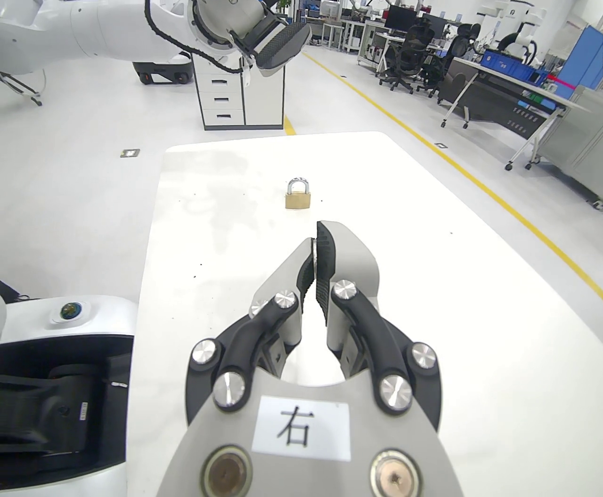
what is distance of the white table located at (x=197, y=225) to the camera
(in metres) Answer in JSON. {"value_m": 0.38}
Which is the more distant of the key located at (x=315, y=256) and the spot at pixel (x=204, y=200)? Answer in JSON. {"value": "spot at pixel (x=204, y=200)"}
Which is farther from the spot the photo was taken from, the spot at pixel (x=86, y=90) or the brass padlock located at (x=298, y=194)? Answer in JSON. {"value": "spot at pixel (x=86, y=90)"}
what is distance of the spot at pixel (x=326, y=84) to the camera
(in metres) Answer in JSON. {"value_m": 3.45}
Answer this for the image: the spot at pixel (x=383, y=62) closer to the camera than the spot at pixel (x=338, y=127)? Answer in JSON. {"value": false}
How far is the spot at pixel (x=205, y=158) from where the picture was taken? (in metres) Answer in JSON. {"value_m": 0.52}
If I drew a straight line from the brass padlock located at (x=298, y=194) to the spot at pixel (x=326, y=84), how long would it be? (in metres) Answer in JSON. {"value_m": 3.84}
Looking at this photo, what's the depth of the spot at pixel (x=512, y=58)? (in metres) Answer in JSON. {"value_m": 1.99}
